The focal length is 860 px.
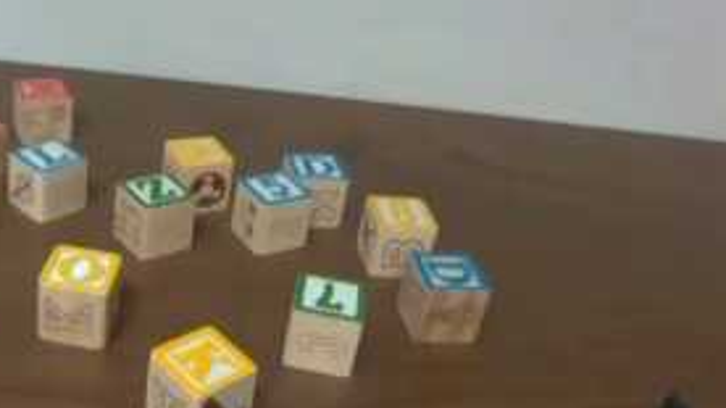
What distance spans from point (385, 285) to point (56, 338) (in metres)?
0.164

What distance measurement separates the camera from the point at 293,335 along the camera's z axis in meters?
0.359

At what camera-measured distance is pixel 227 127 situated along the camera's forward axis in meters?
0.554

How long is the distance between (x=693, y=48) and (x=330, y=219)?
330mm

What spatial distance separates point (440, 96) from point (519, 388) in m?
0.300

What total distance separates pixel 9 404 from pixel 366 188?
0.860 feet

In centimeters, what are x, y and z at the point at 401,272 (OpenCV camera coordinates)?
(1.7, 3.4, 43.5)

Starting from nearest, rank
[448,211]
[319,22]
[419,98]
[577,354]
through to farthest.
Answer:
[577,354], [448,211], [319,22], [419,98]

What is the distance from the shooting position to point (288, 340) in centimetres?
36.0

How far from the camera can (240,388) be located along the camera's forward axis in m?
0.310

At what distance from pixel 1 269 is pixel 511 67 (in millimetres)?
396

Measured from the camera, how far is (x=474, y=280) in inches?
15.48

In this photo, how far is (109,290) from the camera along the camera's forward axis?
0.336 m

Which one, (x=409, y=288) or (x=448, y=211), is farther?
(x=448, y=211)

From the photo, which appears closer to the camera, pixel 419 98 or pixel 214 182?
pixel 214 182

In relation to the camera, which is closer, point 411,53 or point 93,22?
point 93,22

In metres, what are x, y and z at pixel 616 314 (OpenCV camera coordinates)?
(0.123, 0.055, 0.453)

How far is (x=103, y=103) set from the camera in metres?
0.552

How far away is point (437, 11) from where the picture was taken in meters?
0.609

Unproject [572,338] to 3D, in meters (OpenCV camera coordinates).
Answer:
(0.096, 0.064, 0.427)

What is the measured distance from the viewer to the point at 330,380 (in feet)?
1.190

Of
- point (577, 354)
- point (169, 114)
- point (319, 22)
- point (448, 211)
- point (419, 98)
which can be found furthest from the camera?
point (419, 98)

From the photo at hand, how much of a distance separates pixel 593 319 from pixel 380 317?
0.109m
